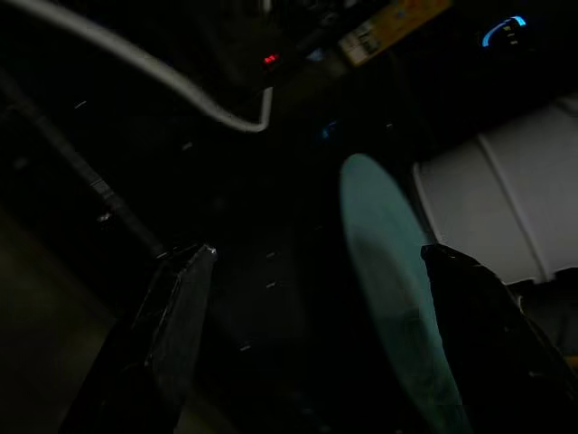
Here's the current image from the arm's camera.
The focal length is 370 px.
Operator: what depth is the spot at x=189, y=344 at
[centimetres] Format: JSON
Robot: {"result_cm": 8.4}
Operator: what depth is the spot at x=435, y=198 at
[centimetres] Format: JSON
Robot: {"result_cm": 49.3}
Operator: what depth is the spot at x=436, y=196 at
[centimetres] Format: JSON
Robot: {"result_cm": 49.3}
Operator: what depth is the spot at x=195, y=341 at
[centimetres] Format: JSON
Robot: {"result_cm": 8.9}
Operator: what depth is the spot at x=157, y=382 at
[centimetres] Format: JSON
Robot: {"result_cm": 6.6}
